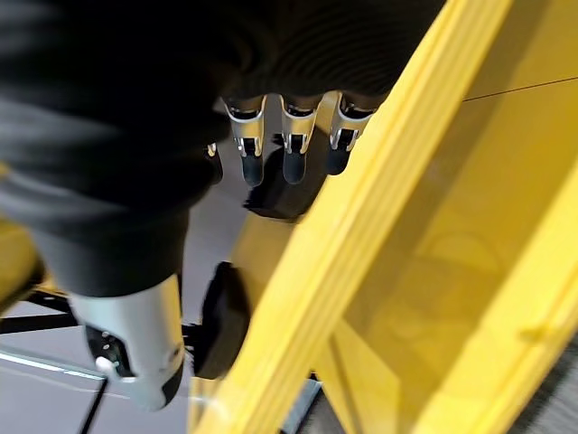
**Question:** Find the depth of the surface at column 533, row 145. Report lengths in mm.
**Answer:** 476

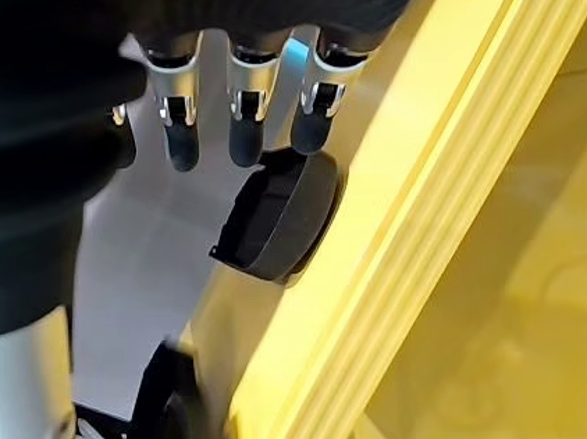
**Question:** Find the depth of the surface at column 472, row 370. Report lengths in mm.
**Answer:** 624

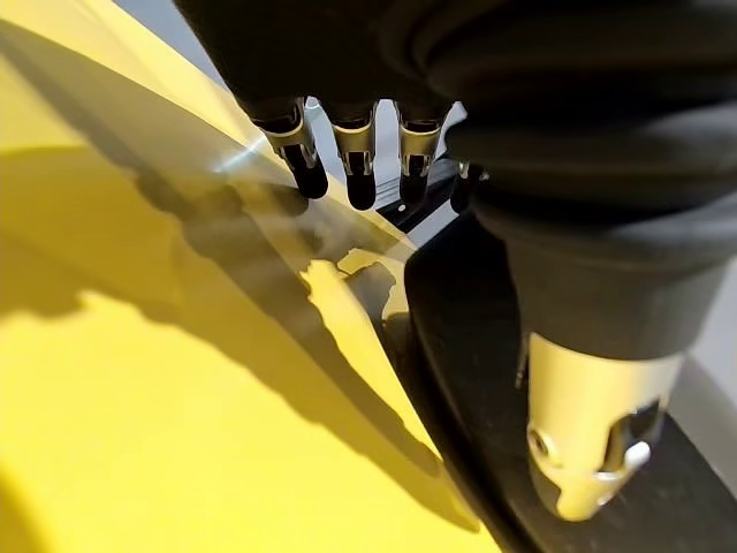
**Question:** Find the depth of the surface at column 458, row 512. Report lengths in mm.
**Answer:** 103

